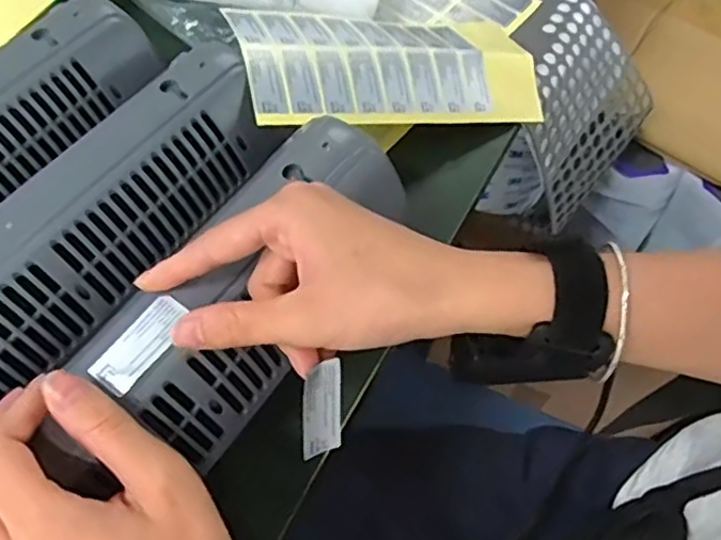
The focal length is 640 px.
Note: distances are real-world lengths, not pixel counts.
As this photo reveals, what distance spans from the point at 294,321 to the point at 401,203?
0.122 m

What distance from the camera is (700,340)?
25.8 centimetres

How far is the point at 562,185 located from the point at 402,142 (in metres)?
0.160

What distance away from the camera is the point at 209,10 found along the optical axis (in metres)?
0.476

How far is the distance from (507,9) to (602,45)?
82 mm

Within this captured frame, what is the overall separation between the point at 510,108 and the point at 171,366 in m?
0.287

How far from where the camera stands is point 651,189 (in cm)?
54.6

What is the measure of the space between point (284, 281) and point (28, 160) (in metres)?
0.187

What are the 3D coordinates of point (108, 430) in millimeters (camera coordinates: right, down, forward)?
(-96, 61, 252)

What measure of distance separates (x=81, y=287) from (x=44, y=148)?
0.323ft

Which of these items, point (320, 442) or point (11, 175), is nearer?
point (320, 442)

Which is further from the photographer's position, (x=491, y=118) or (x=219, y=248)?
(x=491, y=118)

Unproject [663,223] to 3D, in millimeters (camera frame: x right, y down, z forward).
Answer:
(284, -43, 588)

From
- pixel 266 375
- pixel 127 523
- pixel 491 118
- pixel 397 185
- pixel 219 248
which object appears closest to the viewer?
pixel 127 523

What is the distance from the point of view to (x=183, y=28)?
47.9 centimetres

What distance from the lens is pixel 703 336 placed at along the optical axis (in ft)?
0.840

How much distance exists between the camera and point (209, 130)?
35.5 cm

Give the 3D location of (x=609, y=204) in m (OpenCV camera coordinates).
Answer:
(0.230, -0.061, 0.582)

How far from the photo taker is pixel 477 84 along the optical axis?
0.429 m

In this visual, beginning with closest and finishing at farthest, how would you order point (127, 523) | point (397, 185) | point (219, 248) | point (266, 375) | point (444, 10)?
1. point (127, 523)
2. point (219, 248)
3. point (266, 375)
4. point (397, 185)
5. point (444, 10)

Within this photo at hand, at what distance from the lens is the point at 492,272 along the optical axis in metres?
0.253

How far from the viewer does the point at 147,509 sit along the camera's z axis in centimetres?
24.5

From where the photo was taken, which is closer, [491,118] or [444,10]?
[491,118]
